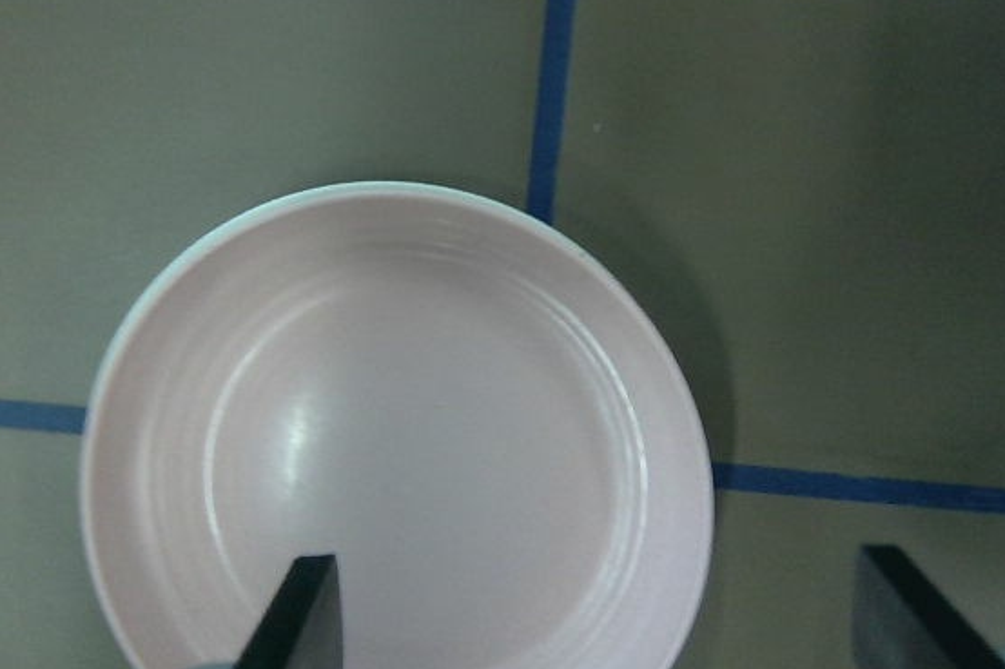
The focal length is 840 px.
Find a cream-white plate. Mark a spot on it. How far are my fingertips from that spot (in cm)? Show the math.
Where the fingertips would meet: at (590, 569), depth ≈ 16.0 cm
Cream-white plate: at (394, 378), depth ≈ 29.7 cm
Ahead = object depth − fingertip depth = 29.7 − 16.0 = 13.7 cm
Right of the fingertips ≈ -5.9 cm
Down from the fingertips ≈ -1.9 cm
Straight-line distance = √(ahead² + right² + down²) = √(13.7² + (-5.9)² + (-1.9)²) = 15.0 cm
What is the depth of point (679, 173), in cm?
29.9
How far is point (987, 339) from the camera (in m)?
0.311
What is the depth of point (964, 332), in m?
0.310
